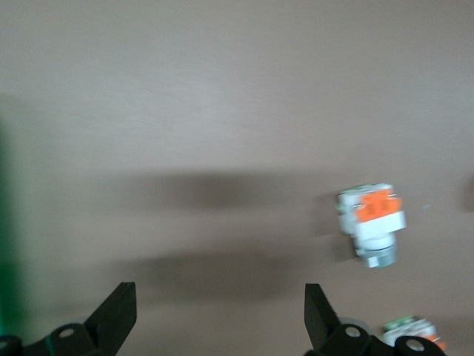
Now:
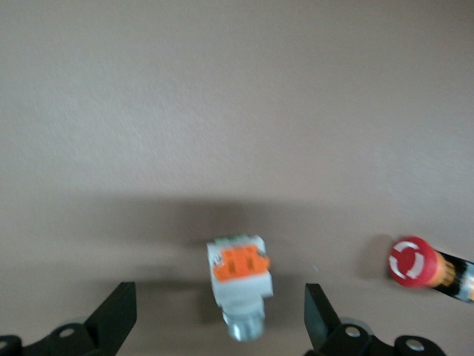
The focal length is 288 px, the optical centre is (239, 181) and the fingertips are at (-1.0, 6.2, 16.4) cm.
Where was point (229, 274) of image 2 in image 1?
[369, 215]
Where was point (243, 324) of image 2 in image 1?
[380, 255]
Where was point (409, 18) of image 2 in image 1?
out of view
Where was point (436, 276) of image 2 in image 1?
out of view
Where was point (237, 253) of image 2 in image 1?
[374, 197]
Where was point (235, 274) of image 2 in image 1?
[374, 214]
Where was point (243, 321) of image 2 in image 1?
[379, 253]
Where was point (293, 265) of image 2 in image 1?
[409, 205]
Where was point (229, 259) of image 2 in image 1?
[368, 203]
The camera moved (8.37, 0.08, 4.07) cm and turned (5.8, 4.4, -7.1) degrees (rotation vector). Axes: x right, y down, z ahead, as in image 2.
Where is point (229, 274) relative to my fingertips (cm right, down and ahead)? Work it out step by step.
Match in image 1: (369, 215)
Lens distortion: small
Corrected for the turn = (369, 215) rotated by (-5.8, -4.4, 7.1) degrees = (339, 258)
Shift in x = 339 - 229 = 110 px
Pixels from centre = 339 - 239 = 100 px
Depth = (focal length * move right - pixels from centre * move ahead) / shift = (288 * 8.37 - 100 * 4.07) / 110 = (2410.56 - 407) / 110 = 2003.56 / 110 = 18.2 cm
Right of the camera = (x - centre x) * depth / focal length = (229 - 239) * 18.2 / 288 = -0.6 cm
Down from the camera = (y - centre y) * depth / focal length = (274 - 181) * 18.2 / 288 = 5.9 cm
From the fingertips = (right, down, depth) - fingertips = (-0.6, 5.9, 18.2) - (-1.0, 6.2, 16.4) = (0.4, -0.3, 1.8) cm
Between the fingers? no
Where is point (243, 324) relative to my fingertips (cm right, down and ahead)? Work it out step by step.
Match in image 1: (380, 255)
Lens distortion: small
Corrected for the turn = (380, 255) rotated by (-5.8, -4.4, 7.1) degrees = (346, 300)
Shift in x = 346 - 243 = 103 px
Pixels from centre = 346 - 239 = 107 px
Depth = (focal length * move right - pixels from centre * move ahead) / shift = (288 * 8.37 - 107 * 4.07) / 103 = (2410.56 - 435.49) / 103 = 1975.07 / 103 = 19.2 cm
Right of the camera = (x - centre x) * depth / focal length = (243 - 239) * 19.2 / 288 = 0.3 cm
Down from the camera = (y - centre y) * depth / focal length = (324 - 181) * 19.2 / 288 = 9.5 cm
From the fingertips = (right, down, depth) - fingertips = (0.3, 9.5, 19.2) - (-1.0, 6.2, 16.4) = (1.3, 3.3, 2.8) cm
Between the fingers? no
